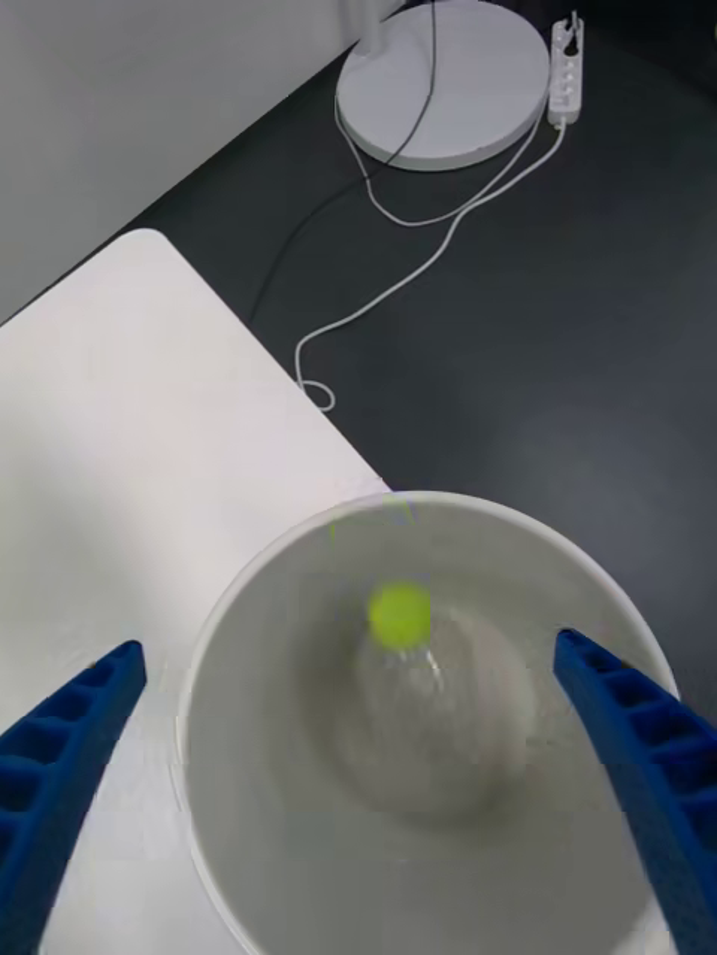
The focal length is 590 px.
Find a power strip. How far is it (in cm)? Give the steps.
Position in the image: (568, 41)
Edges: (551, 69), (581, 70)
Apparent span = √((581 − 551)² + (70 − 69)²) = 30 px
Real span ≈ 7.6 cm
Distance = focal length × real span ÷ apparent span = 590 × 7.6 ÷ 30 = 149.5 cm
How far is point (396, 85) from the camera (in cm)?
160.1
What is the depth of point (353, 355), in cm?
140.5
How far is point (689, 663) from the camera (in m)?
1.081
